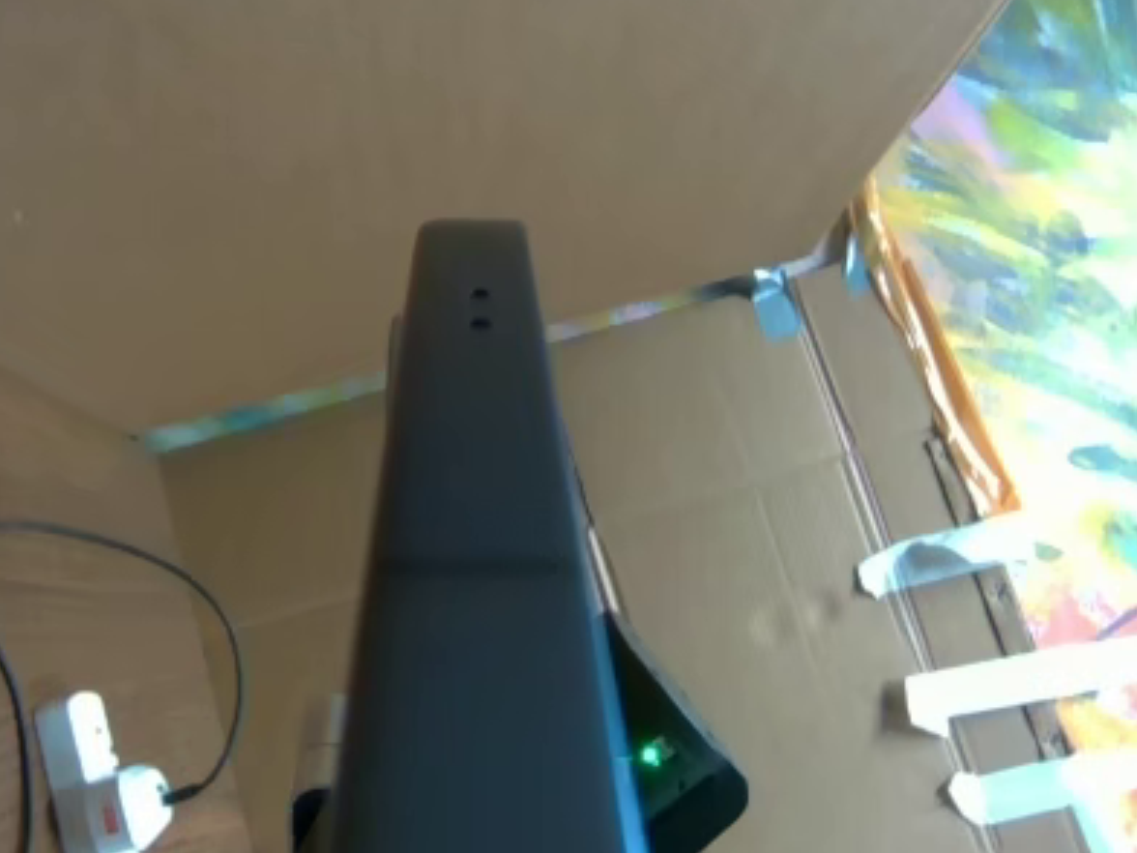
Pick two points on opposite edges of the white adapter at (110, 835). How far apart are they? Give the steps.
Physical span ≈ 6.6 cm
Edge pixels: (62, 846), (166, 823)
Apparent span = sqrt((166 - 62)^2 + (846 - 823)^2) = 107 px
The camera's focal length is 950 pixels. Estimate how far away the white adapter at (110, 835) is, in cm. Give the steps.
Distance from the camera = focal length * physical span / apparent span = 950 * 6.6 / 107 = 58.6 cm
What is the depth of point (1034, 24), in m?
1.139
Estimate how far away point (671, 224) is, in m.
0.772
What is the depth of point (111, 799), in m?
0.595
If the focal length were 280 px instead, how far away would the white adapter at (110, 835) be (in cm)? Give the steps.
Distance from the camera = focal length * physical span / apparent span = 280 * 6.6 / 107 = 17.3 cm
